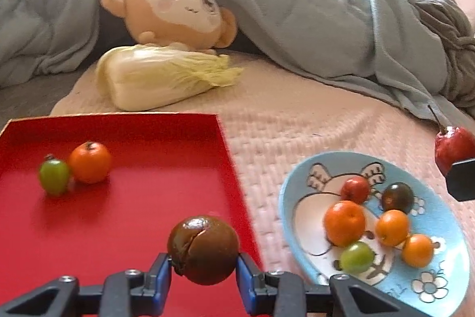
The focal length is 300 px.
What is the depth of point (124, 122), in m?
0.309
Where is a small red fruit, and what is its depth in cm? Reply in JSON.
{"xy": [355, 189], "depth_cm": 26.2}
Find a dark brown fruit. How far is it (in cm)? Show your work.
Location: (203, 250)
Edge pixels: (192, 282), (214, 216)
Size in the image = √((214 - 192)² + (282 - 216)²) = 70 px
True size ≈ 3.5 cm
Distance from the camera = focal length × true size / size in the image = 300 × 3.5 / 70 = 15.0 cm
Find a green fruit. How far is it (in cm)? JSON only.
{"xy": [53, 176], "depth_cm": 24.3}
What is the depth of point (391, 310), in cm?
6.8
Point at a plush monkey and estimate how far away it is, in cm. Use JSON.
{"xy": [173, 10], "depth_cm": 39.8}
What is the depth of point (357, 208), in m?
0.228
